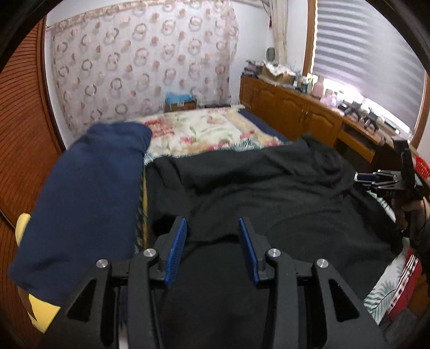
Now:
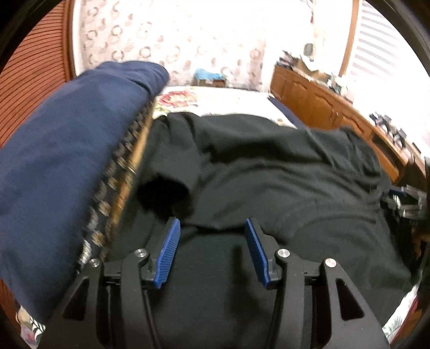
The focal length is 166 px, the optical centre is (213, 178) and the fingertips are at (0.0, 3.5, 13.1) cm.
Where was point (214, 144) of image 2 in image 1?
[196, 183]
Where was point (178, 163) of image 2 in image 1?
[174, 202]
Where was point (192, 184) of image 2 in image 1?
[187, 215]
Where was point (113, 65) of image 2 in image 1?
[105, 127]
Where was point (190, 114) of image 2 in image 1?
[174, 159]
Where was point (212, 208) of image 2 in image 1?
[204, 228]
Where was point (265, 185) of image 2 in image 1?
[238, 205]
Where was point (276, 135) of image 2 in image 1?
[241, 165]
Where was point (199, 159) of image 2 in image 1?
[187, 195]
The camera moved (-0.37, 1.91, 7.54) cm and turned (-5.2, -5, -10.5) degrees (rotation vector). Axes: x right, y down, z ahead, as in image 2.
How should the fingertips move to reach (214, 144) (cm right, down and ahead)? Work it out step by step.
Match in image 1: (196, 183)
Lens distortion: small
Without the rotation = (196, 183) rotated by (5.2, 5, 10.5) degrees = (211, 166)
Disparity in y = 166 - 144 = 22 px
Pixels from centre = 166 - 178 = -12 px
Depth = (focal length · move down - pixels from centre · move ahead) / disparity = (166 · 1.91 - (-12) · 7.54) / 22 = (317.06 - (-90.48)) / 22 = 407.54 / 22 = 18.5 cm
Right of the camera ≈ 0.0 cm
Down from the camera ≈ -3.9 cm
Offset = (right, down, depth) - fingertips = (0.0, -3.9, 18.5) - (0.0, 3.5, 13.1) = (0.0, -7.4, 5.4) cm
Between the fingers? no
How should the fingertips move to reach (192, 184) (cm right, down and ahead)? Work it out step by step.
Match in image 1: (187, 215)
Lens distortion: too large to triangulate
Depth by eye ≈ 13.4 cm
Right of the camera = (x - centre x) · depth / focal length = (192 - 213) · 13.4 / 166 = -1.7 cm
Down from the camera = (y - centre y) · depth / focal length = (184 - 178) · 13.4 / 166 = 0.5 cm
Offset = (right, down, depth) - fingertips = (-1.7, 0.5, 13.4) - (0.0, 3.5, 13.1) = (-1.7, -3.0, 0.3) cm
Between the fingers? no
